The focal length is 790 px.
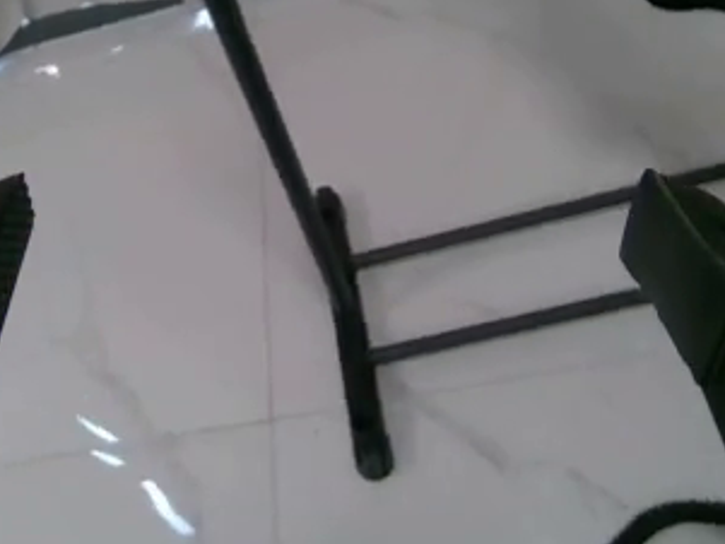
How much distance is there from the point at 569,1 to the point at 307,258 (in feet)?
1.978

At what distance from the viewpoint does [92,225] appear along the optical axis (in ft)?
3.793

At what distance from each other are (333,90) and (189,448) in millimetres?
610

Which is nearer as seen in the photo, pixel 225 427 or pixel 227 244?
pixel 225 427

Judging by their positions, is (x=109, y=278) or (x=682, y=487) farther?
(x=109, y=278)

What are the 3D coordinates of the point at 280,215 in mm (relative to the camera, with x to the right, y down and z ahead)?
(-116, -79, 1097)

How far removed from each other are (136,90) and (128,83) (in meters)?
0.026

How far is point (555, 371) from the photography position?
34.97 inches

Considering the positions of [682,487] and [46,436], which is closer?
[682,487]

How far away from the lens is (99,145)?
4.145ft

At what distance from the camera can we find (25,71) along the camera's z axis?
1.434 meters

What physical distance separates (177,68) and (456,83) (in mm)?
497

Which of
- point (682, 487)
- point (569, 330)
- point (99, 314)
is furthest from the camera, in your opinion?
point (99, 314)

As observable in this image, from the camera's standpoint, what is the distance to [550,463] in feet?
2.729

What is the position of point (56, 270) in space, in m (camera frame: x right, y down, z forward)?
(-0.451, 0.000, 1.116)

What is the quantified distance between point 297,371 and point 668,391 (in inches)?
15.72

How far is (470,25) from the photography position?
125.7 centimetres

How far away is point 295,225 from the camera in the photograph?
1.081 m

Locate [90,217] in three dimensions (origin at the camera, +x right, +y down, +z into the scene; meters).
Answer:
(-0.419, -0.082, 1.168)

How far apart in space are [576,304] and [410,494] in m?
0.287

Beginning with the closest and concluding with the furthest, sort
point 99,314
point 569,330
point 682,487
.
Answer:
point 682,487 < point 569,330 < point 99,314

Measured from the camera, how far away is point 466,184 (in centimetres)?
106.9

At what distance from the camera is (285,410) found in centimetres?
91.6
